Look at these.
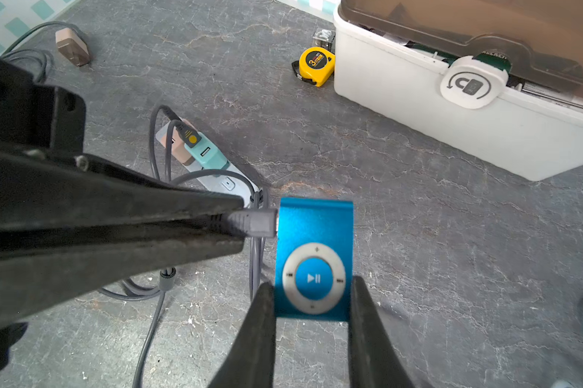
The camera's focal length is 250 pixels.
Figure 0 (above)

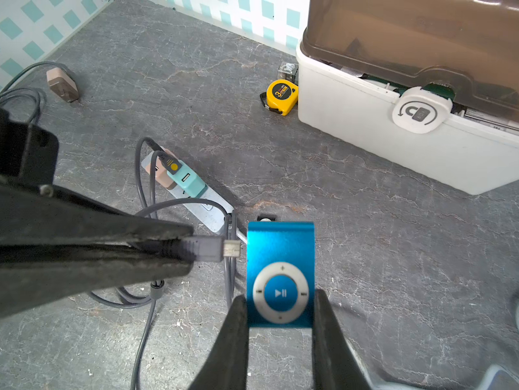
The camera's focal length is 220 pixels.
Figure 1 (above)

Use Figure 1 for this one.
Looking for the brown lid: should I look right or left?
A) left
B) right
B
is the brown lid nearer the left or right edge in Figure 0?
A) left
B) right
B
